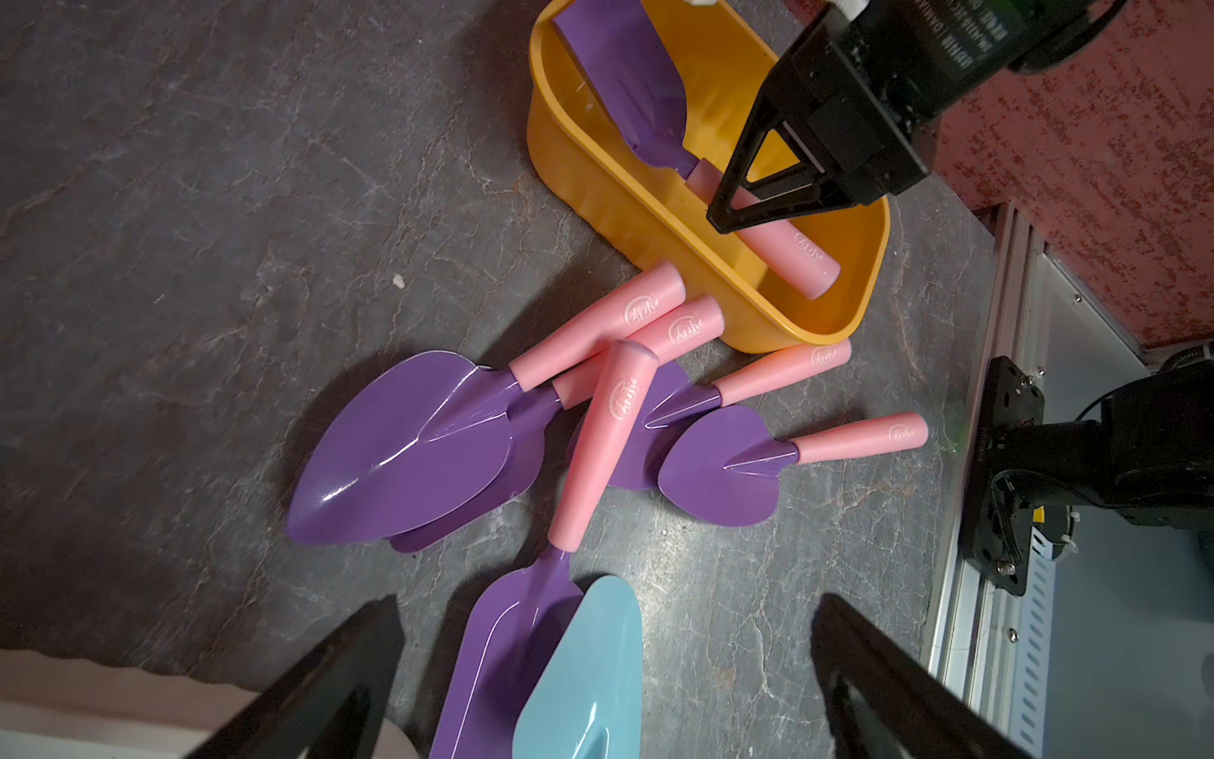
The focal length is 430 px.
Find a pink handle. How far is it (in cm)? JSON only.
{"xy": [651, 293], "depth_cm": 22.9}
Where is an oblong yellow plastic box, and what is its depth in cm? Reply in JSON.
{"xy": [634, 201], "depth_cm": 22.8}
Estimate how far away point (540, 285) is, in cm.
26.1
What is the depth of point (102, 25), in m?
0.204
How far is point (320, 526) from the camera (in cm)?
18.2
